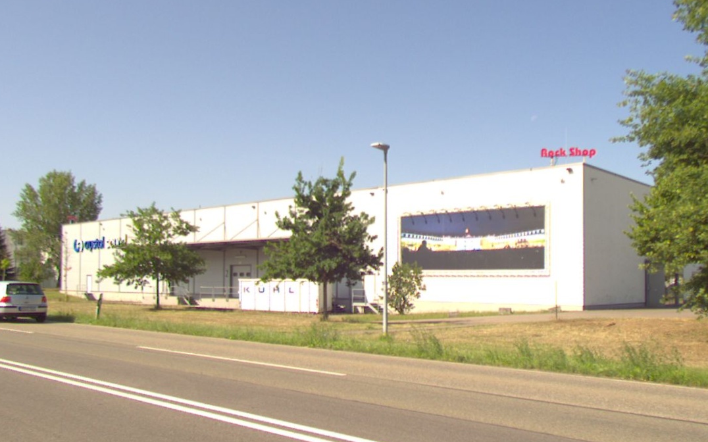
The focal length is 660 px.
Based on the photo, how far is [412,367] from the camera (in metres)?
11.8

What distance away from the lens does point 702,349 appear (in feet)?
55.1

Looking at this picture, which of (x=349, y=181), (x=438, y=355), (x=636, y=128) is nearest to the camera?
(x=438, y=355)

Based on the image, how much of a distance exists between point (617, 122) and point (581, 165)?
2079 centimetres

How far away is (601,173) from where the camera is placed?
40754 millimetres

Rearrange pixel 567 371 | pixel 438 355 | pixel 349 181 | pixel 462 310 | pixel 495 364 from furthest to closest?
pixel 462 310 → pixel 349 181 → pixel 438 355 → pixel 495 364 → pixel 567 371

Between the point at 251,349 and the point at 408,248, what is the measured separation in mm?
32698

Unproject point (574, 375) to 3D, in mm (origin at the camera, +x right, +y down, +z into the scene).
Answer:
(3656, 2501, 10679)

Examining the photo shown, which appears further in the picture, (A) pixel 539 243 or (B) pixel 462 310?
(B) pixel 462 310

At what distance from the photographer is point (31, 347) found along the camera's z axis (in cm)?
1417

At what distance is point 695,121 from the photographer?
15246mm

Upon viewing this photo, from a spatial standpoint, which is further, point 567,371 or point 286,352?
point 286,352

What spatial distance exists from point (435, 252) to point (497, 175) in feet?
22.5

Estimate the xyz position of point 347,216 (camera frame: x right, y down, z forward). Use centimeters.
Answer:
(-26, -16, 2772)

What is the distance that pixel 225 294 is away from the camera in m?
58.0

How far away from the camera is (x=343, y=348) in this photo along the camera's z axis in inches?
578

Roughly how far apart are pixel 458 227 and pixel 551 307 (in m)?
8.45

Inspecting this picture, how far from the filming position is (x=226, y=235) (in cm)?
6237

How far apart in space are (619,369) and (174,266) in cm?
3109

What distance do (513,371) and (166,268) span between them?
1167 inches

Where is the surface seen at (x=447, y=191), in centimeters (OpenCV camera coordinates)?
(644, -197, 4508)

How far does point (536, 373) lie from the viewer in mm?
10995

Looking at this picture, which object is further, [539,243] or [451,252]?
[451,252]
